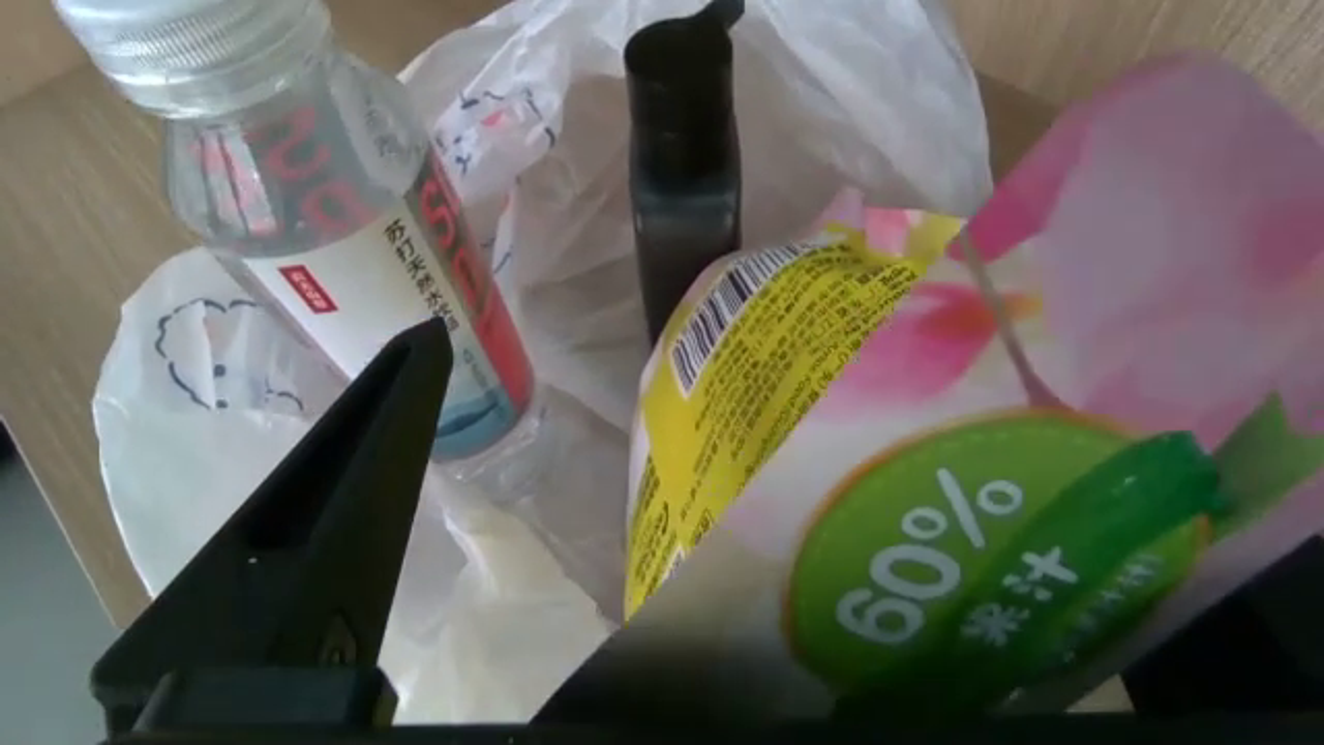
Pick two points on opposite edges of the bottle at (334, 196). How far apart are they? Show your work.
Actual size ≈ 5.0 cm
Edge pixels: (223, 261), (429, 142)
Size in the image = √((429 − 223)² + (261 − 142)²) = 238 px
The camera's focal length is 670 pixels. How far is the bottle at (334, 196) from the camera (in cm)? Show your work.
Depth = focal length × actual size ÷ size in the image = 670 × 5.0 ÷ 238 = 14.1 cm
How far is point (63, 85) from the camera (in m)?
0.393
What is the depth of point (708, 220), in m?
0.177
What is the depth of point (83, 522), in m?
0.258
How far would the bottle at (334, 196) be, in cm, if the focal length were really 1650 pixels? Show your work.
Depth = focal length × actual size ÷ size in the image = 1650 × 5.0 ÷ 238 = 34.7 cm
